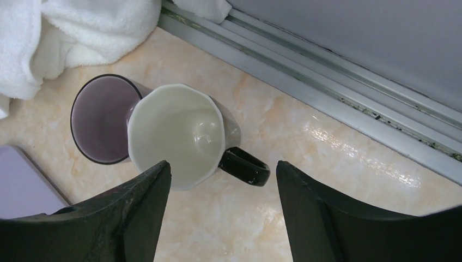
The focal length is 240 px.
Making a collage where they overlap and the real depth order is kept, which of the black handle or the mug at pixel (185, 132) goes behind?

the mug

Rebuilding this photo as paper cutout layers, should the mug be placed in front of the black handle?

no

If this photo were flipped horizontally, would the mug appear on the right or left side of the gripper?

right

